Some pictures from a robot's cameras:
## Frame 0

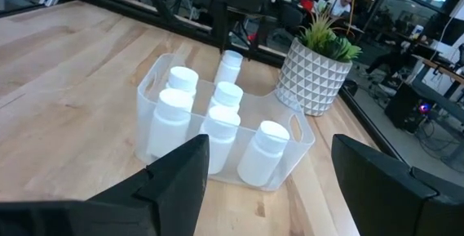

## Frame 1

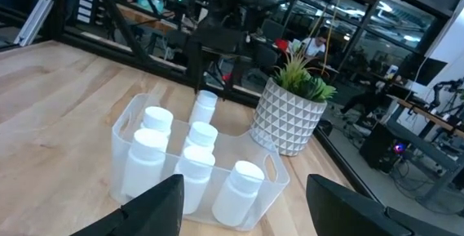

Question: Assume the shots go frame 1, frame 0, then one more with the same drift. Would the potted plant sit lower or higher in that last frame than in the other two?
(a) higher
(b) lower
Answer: a

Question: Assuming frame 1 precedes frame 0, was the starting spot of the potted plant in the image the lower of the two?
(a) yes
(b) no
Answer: a

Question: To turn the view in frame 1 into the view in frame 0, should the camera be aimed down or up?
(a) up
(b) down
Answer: b

